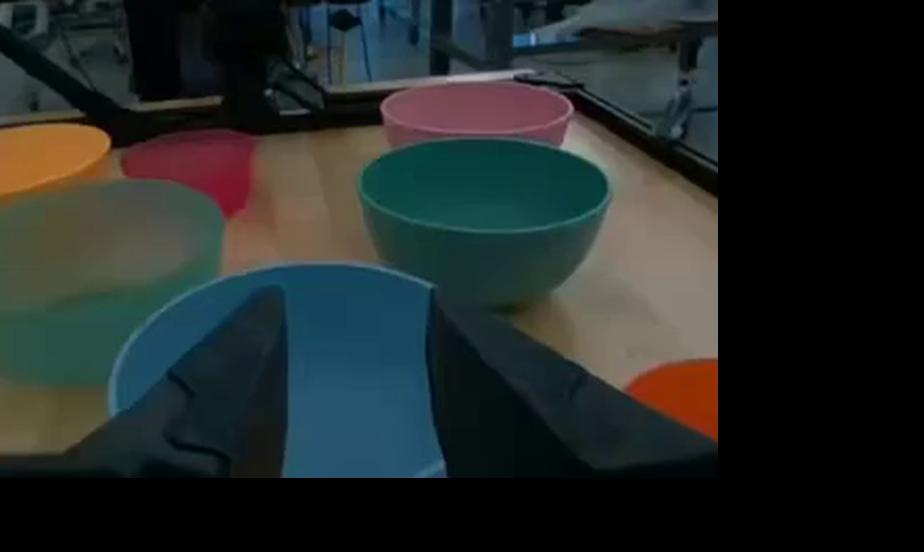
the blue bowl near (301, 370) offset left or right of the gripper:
left: 0.003 m
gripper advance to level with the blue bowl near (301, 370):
0.180 m
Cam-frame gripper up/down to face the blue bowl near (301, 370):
down
